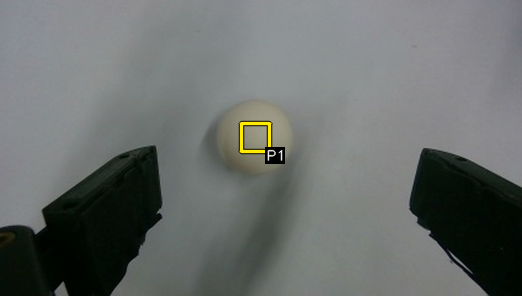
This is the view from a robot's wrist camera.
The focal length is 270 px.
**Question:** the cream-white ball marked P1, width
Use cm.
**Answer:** 3.9

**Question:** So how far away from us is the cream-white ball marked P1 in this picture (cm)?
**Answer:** 12.4

